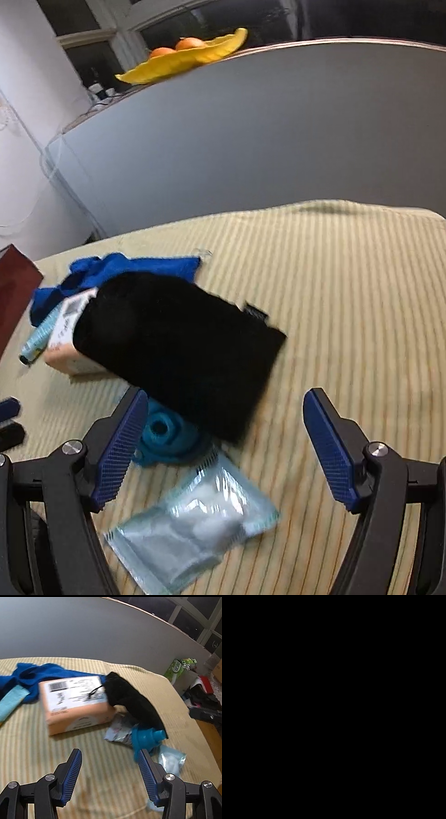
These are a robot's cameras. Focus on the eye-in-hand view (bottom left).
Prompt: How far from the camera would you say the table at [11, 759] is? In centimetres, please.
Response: ~13.8 cm.

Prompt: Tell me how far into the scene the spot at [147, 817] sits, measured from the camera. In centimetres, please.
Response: ~14.2 cm.

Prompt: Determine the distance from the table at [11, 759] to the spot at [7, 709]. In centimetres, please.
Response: ~8.3 cm.

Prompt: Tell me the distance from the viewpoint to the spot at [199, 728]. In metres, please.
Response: ~0.348 m.

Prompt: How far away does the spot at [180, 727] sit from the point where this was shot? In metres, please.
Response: ~0.314 m.

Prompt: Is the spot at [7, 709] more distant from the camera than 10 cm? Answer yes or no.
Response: Yes.

